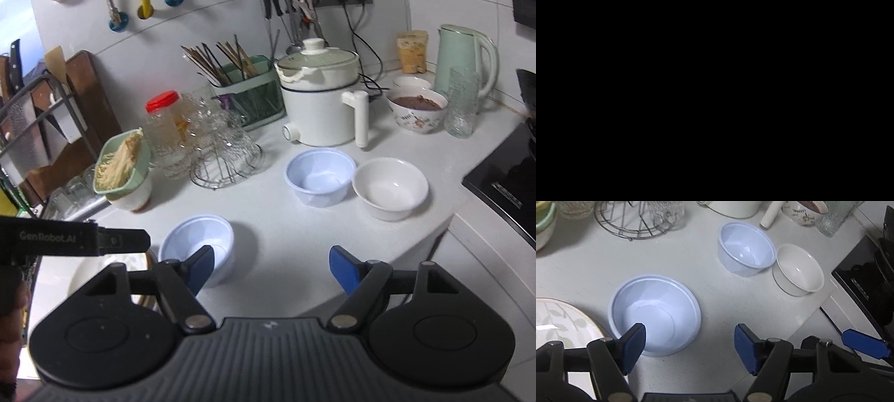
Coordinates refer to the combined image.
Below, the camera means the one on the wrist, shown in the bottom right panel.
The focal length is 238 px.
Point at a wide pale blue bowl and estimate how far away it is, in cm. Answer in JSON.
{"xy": [656, 315], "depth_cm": 34.1}
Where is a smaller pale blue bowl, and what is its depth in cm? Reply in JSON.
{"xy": [745, 252], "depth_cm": 47.8}
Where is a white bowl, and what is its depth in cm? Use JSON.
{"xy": [798, 269], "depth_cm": 47.6}
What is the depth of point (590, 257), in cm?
37.3
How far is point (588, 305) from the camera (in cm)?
32.1
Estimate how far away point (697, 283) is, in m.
0.396
